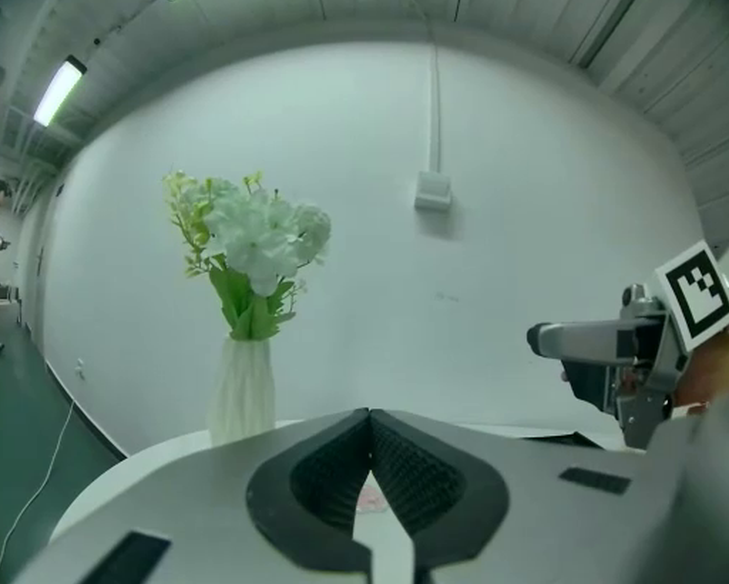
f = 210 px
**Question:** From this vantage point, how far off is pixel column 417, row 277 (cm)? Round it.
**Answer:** Maybe 53 cm.

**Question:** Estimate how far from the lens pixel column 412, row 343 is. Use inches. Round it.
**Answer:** Roughly 20 in from the viewpoint.

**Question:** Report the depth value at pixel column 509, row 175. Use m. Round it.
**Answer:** 0.54 m, roughly.

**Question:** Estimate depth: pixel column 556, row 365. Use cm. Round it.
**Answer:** It's 47 cm away.

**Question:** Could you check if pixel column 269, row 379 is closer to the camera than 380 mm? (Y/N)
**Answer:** Y

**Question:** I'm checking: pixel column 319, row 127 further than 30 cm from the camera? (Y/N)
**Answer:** Y

